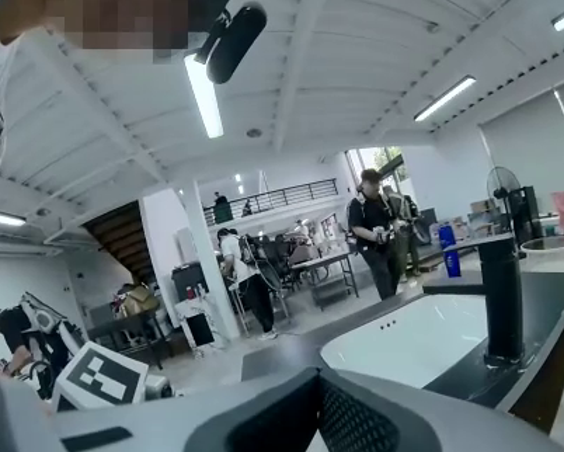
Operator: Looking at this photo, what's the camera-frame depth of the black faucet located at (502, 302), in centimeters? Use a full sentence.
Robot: The black faucet located at (502, 302) is at a depth of 16.8 cm.
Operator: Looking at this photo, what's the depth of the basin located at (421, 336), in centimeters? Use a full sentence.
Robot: The basin located at (421, 336) is at a depth of 42.7 cm.
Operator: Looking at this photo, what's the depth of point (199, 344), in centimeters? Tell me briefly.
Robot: Point (199, 344) is at a depth of 269.4 cm.
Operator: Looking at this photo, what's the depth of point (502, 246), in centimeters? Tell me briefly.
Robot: Point (502, 246) is at a depth of 17.1 cm.
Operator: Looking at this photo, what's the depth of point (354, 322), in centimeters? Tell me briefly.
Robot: Point (354, 322) is at a depth of 53.0 cm.
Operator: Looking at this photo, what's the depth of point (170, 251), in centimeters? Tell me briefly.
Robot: Point (170, 251) is at a depth of 396.2 cm.
